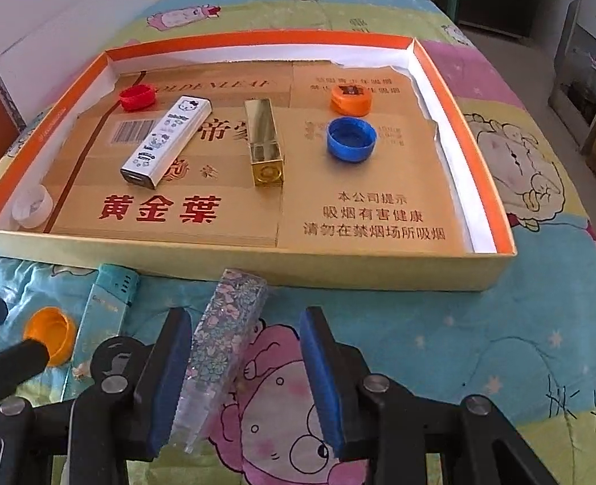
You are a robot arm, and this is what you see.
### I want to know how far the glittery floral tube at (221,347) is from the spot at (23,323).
My estimate is 4.8 inches.

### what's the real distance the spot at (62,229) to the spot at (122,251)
Roughly 3.0 inches.

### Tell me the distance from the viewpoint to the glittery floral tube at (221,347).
That's 5.2 inches.

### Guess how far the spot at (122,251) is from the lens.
Roughly 5.8 inches from the viewpoint.

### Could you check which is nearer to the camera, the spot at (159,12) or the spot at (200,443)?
Closer: the spot at (200,443)

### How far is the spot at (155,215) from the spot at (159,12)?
It's about 17.8 inches.

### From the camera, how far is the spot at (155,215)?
Its depth is about 7.4 inches.

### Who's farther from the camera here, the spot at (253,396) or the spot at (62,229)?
The spot at (62,229) is further.

